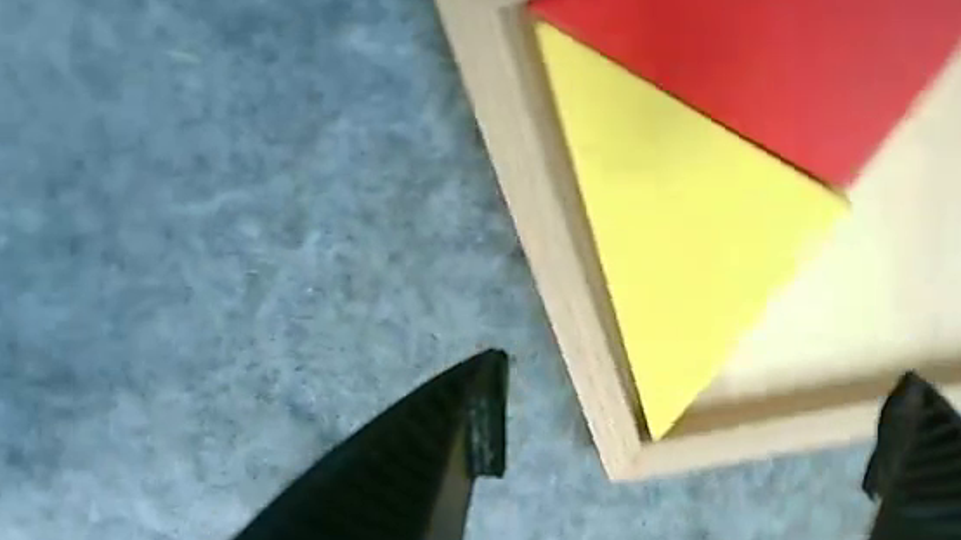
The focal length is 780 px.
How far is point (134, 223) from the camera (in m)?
0.168
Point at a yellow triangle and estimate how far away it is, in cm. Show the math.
Location: (684, 212)
Endpoints: (592, 232), (801, 172)
Span in pixels = sqrt((801 - 592)^2 + (232 - 172)^2) = 217 px
Real span: about 4.1 cm
Distance from the camera = focal length * real span / span in pixels = 780 * 4.1 / 217 = 14.7 cm
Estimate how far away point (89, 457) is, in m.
0.198
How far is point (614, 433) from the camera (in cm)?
17.7
